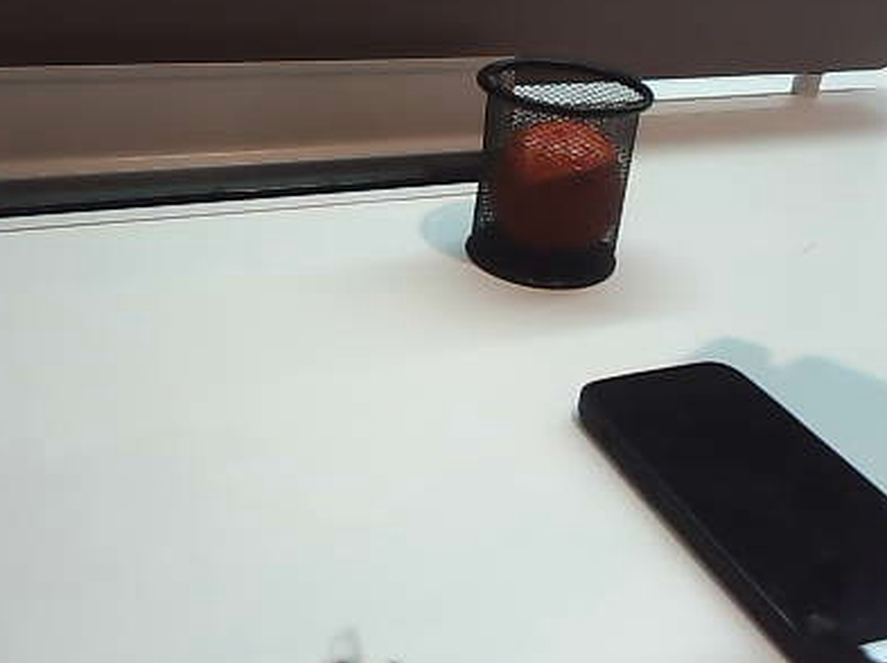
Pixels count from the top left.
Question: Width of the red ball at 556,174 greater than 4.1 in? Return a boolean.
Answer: False

